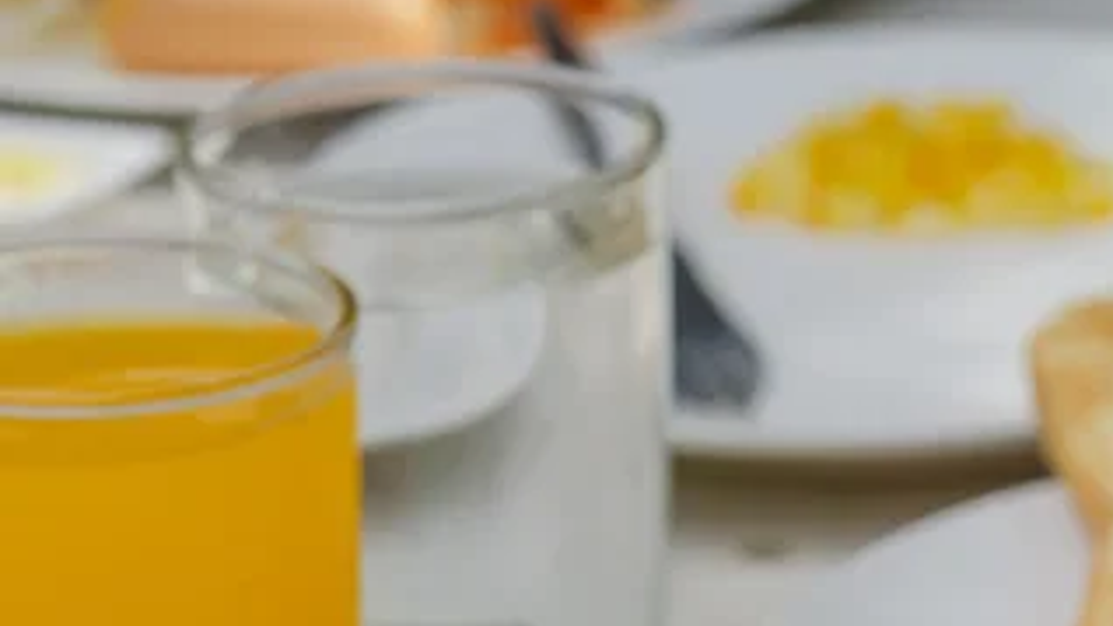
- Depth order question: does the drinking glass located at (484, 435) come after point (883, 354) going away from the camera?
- no
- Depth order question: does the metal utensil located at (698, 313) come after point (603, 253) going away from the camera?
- yes
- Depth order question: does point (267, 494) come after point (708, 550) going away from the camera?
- no
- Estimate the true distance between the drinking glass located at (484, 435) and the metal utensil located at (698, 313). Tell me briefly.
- 16 cm
